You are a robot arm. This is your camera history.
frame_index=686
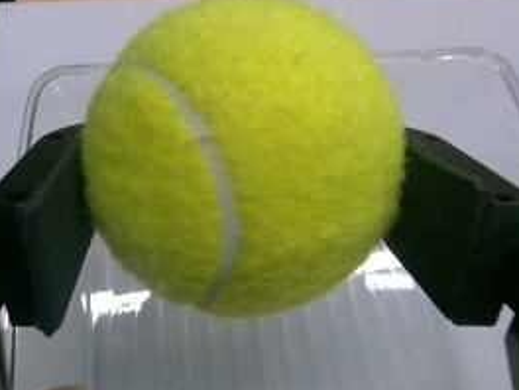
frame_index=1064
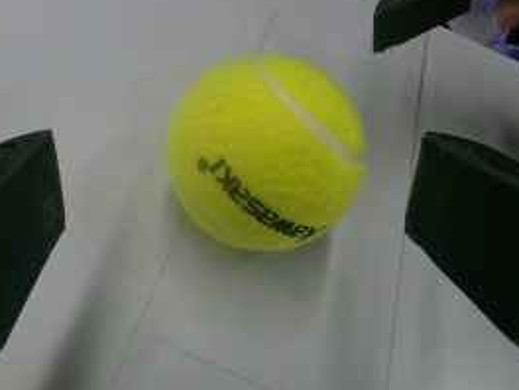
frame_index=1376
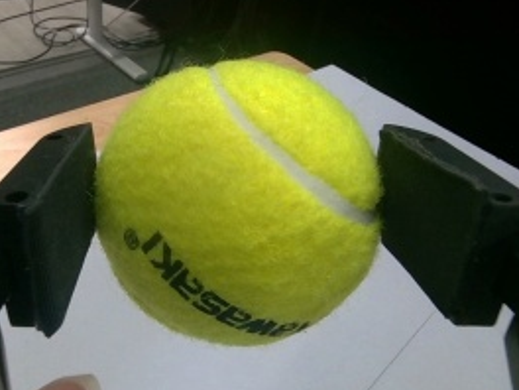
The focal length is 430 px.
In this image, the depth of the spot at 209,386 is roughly 25.9 cm.
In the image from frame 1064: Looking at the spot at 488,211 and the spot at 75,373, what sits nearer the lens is the spot at 488,211.
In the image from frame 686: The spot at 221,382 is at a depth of 16.1 cm.
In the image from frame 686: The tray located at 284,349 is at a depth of 17.1 cm.
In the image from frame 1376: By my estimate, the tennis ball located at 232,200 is 8.4 cm from the camera.
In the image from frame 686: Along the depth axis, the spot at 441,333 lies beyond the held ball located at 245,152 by 11.2 cm.
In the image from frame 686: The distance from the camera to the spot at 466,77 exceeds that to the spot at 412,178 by 6.3 cm.
